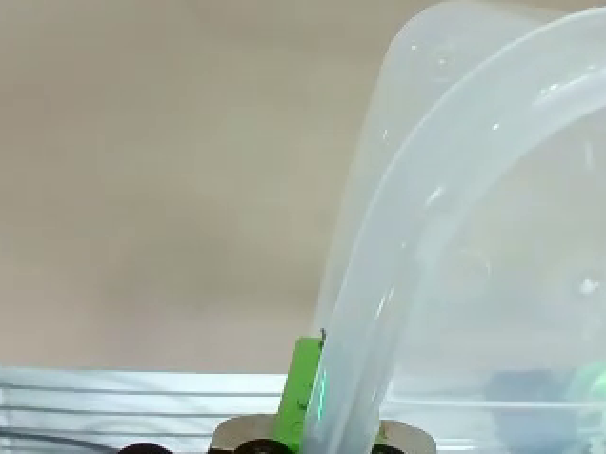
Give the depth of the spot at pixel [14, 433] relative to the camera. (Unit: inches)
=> The camera is 23.0 inches from the spot at pixel [14, 433].
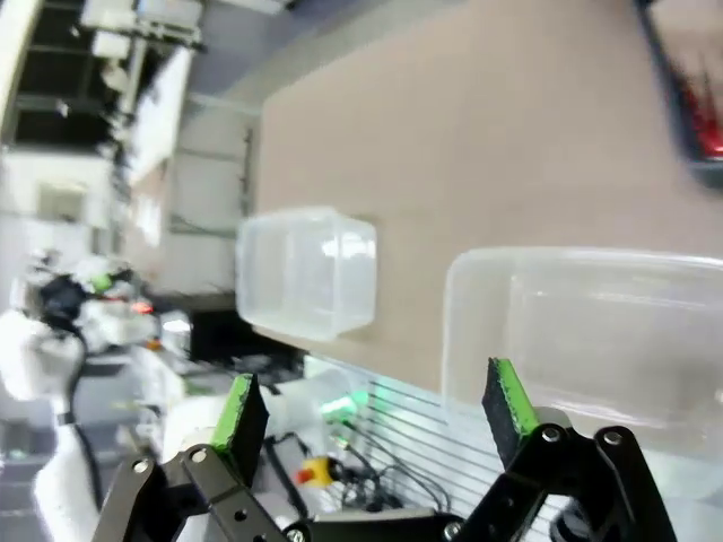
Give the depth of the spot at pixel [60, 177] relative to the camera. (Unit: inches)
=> The camera is 142.7 inches from the spot at pixel [60, 177].
